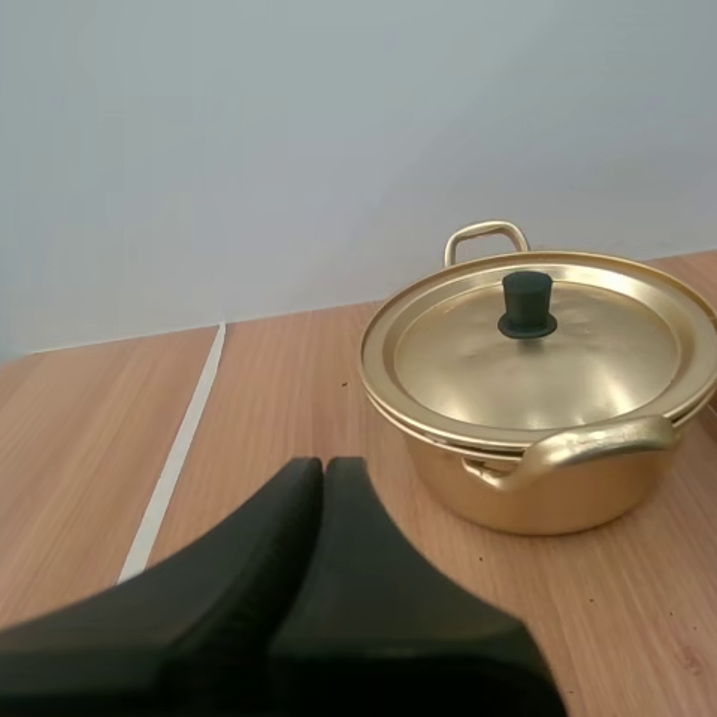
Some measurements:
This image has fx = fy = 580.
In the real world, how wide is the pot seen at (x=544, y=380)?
6.5 in, roughly.

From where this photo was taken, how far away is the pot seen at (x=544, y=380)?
The pot seen at (x=544, y=380) sits about 9.8 in away.

